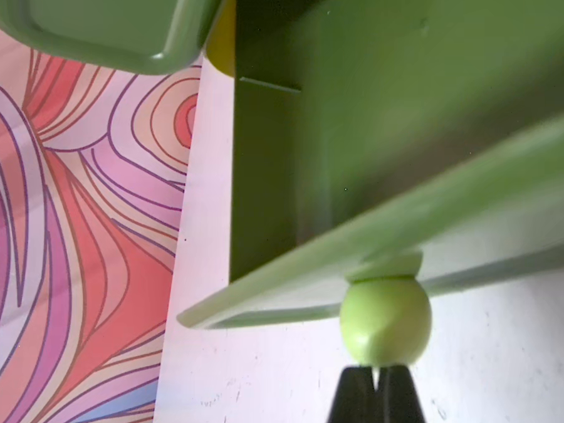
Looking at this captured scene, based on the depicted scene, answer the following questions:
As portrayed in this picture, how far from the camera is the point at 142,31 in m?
0.17

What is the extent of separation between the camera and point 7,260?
0.64 metres

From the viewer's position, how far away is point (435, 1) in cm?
10.4

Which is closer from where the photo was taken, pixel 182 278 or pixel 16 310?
pixel 182 278

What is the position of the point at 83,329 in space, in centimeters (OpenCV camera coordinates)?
(-24.8, 13.9, 66.7)

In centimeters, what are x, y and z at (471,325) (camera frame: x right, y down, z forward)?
(6.0, 3.4, 12.8)

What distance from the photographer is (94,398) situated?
2.200 ft

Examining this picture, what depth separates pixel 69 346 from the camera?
0.66m

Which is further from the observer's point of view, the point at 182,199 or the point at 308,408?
the point at 182,199

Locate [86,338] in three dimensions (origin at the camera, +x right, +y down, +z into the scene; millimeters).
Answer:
(-244, 150, 668)

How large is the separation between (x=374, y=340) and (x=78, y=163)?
0.65 meters

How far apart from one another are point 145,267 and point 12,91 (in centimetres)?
27.8

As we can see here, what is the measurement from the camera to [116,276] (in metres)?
0.68

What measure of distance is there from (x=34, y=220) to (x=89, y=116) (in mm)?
145

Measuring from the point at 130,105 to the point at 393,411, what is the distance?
2.235 ft

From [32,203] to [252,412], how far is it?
0.48 metres

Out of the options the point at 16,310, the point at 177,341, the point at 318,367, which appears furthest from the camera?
the point at 16,310

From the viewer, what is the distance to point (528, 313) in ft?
0.36

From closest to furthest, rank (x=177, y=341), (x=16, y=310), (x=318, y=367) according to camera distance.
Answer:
(x=318, y=367)
(x=177, y=341)
(x=16, y=310)

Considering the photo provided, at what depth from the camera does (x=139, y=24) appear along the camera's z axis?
16.4cm

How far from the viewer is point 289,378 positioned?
0.828ft

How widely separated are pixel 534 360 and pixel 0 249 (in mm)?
671

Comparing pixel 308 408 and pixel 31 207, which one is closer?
pixel 308 408
